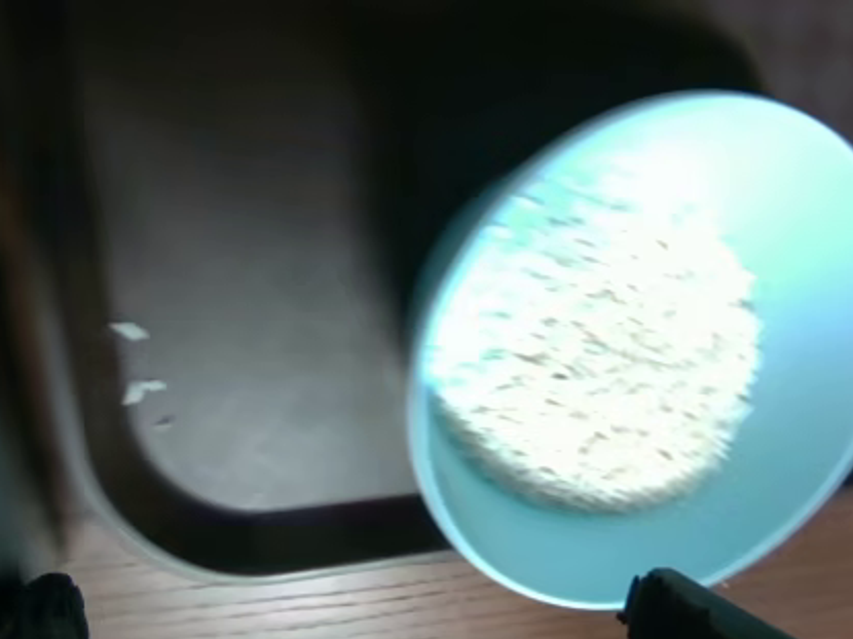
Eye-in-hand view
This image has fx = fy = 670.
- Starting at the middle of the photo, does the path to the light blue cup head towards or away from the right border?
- Towards
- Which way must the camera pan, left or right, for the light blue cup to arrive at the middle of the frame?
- Right
